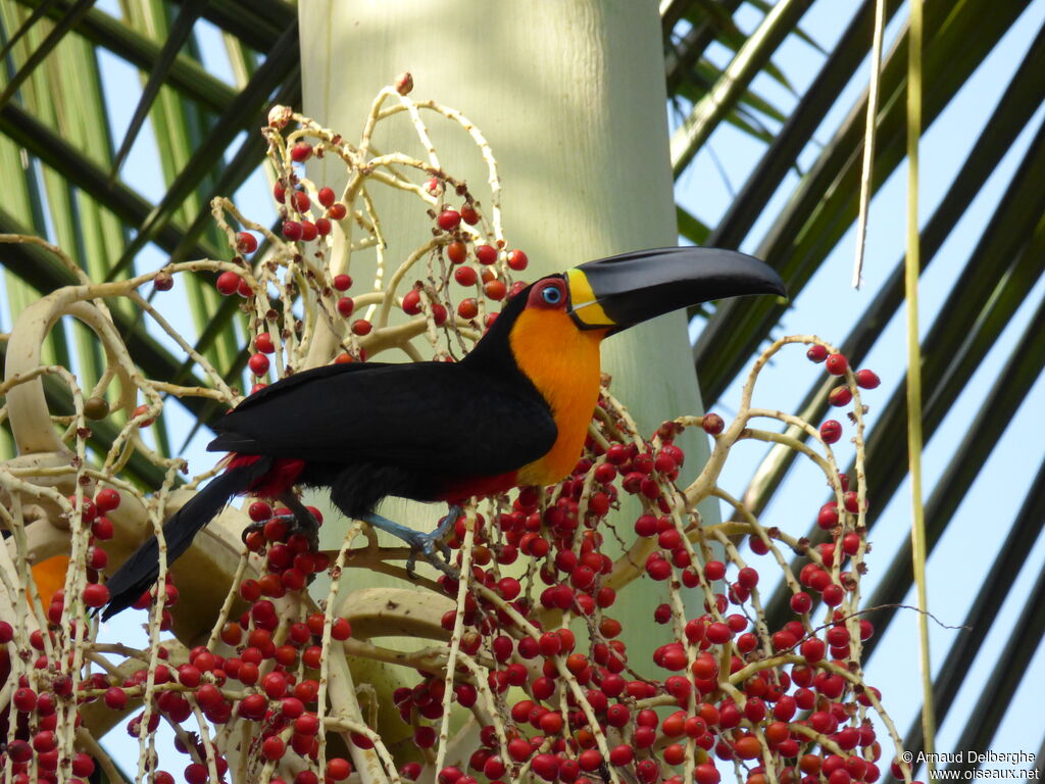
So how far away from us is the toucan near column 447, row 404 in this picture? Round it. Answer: Approximately 129 centimetres
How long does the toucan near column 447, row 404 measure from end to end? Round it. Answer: Approximately 43 centimetres
